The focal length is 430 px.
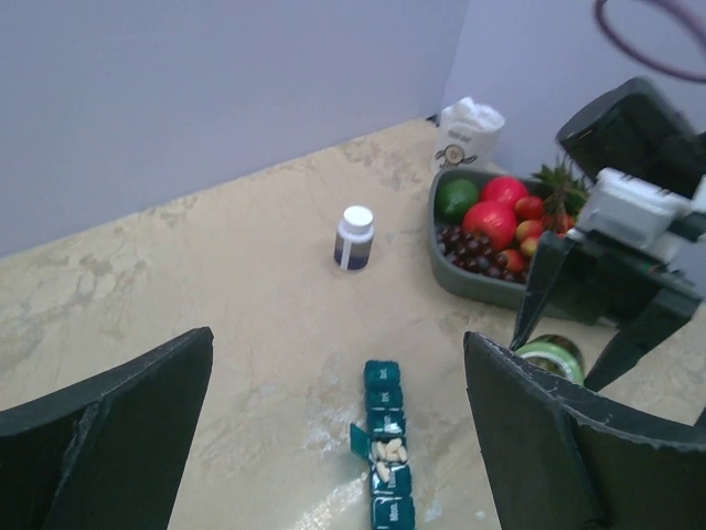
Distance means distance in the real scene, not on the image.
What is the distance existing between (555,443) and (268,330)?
47.9 cm

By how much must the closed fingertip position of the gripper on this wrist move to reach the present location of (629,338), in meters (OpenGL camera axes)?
(0.188, -0.022, -0.136)

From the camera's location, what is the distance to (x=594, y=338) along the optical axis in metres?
0.59

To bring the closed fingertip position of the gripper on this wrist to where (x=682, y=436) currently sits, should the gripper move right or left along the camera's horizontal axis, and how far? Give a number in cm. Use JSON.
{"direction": "right", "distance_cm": 5.6}

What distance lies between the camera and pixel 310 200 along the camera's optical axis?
0.71 metres

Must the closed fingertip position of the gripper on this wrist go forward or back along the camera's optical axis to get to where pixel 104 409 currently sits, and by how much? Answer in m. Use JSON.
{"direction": "back", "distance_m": 0.064}

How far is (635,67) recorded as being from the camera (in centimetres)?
66.3

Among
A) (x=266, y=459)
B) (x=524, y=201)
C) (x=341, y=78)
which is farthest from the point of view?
(x=341, y=78)

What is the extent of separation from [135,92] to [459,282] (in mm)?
483

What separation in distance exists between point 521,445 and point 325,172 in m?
0.71

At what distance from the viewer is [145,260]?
0.58 metres

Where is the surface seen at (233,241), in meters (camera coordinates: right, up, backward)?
(-0.184, 0.040, -0.625)

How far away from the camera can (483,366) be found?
124mm

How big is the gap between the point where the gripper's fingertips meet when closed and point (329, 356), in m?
0.38

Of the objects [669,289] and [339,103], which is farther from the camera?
[339,103]

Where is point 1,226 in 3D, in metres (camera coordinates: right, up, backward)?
(-0.450, 0.052, -0.533)

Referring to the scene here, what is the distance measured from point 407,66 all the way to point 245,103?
1.147 ft

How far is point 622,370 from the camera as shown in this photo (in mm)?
293

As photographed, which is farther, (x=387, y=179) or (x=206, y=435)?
(x=387, y=179)

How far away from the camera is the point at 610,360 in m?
0.29

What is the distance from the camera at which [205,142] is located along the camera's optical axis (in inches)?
25.53

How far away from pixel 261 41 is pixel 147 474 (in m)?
0.63

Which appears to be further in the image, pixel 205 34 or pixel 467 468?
pixel 205 34

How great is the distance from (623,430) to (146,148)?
0.66 m

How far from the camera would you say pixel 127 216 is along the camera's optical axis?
0.63 metres

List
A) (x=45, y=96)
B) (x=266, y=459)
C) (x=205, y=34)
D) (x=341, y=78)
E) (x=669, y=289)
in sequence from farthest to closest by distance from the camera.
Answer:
(x=341, y=78), (x=205, y=34), (x=45, y=96), (x=266, y=459), (x=669, y=289)

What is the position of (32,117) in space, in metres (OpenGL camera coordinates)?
(-0.373, 0.172, -0.485)
